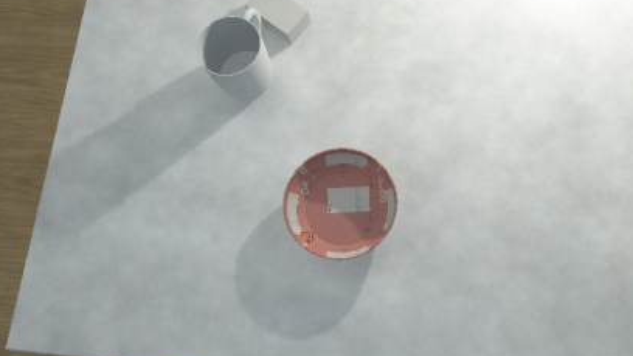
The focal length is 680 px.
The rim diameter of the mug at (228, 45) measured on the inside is 75 millimetres.
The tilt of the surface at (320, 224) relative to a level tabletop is 1°.
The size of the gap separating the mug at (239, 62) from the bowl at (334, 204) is 117 millimetres.
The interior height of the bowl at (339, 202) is 30 millimetres.
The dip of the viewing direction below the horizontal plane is 71°.
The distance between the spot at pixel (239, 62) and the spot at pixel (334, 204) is 230 millimetres.
